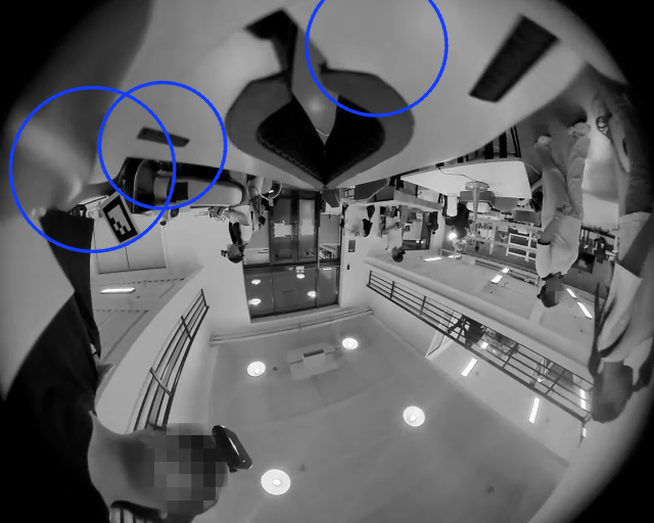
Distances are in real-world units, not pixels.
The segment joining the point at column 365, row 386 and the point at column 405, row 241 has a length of 5.86 meters.
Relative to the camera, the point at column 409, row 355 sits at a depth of 4.31 meters.
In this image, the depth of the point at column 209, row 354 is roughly 3.68 meters.
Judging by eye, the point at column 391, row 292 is 5.14 meters from the camera.
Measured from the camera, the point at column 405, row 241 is 6.47 meters away.
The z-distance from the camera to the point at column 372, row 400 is 3.46 meters.
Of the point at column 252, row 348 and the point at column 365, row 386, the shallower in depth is the point at column 365, row 386.
